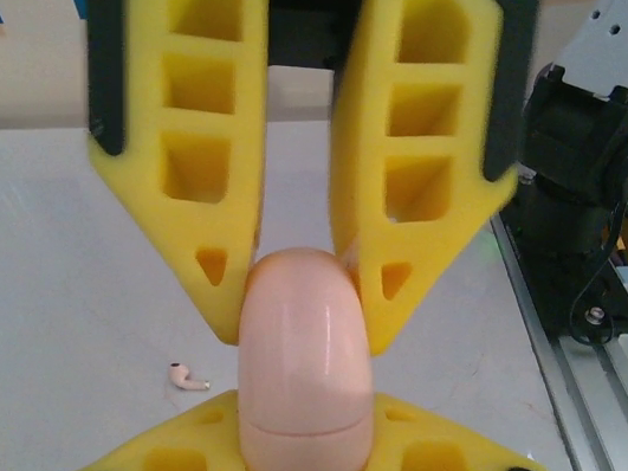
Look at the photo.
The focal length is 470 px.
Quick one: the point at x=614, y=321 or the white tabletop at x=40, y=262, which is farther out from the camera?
the white tabletop at x=40, y=262
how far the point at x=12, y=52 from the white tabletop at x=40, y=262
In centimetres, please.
about 38.7 centimetres
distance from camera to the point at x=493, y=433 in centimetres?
about 29.7 centimetres
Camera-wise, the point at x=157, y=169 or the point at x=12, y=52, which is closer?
the point at x=157, y=169
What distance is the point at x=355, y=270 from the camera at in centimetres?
about 7.7 centimetres
